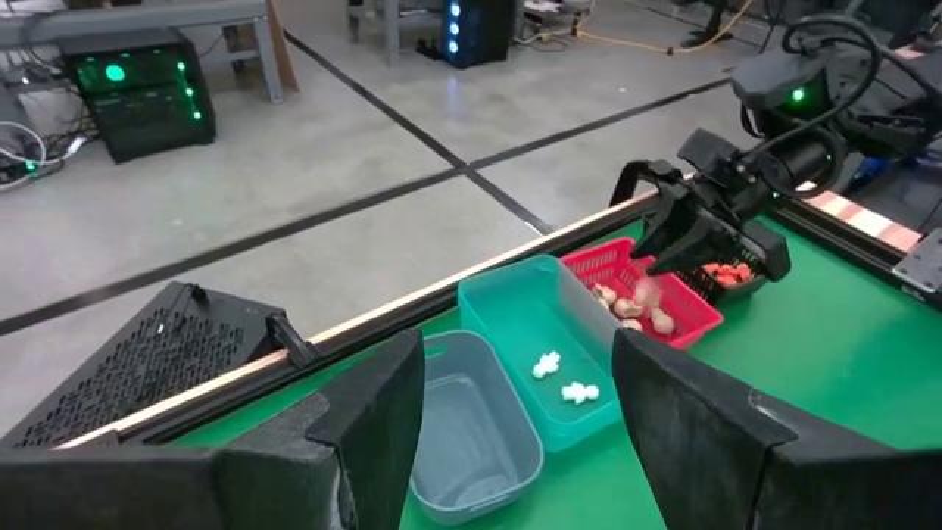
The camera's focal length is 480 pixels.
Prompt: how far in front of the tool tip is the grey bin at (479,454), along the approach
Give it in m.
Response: The grey bin at (479,454) is 0.245 m ahead.

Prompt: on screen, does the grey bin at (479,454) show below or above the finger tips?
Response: In the picture, the grey bin at (479,454) is below the finger tips.

